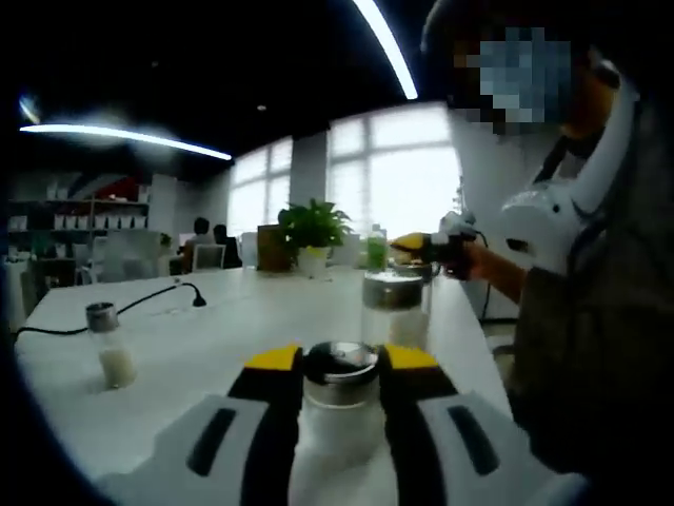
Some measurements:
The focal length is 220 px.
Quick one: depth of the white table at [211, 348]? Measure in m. Roughly 0.26 m from the viewpoint.
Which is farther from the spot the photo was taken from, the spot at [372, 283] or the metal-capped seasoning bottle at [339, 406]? That would be the spot at [372, 283].
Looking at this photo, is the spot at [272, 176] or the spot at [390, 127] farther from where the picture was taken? the spot at [272, 176]
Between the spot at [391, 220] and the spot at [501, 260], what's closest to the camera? The spot at [501, 260].
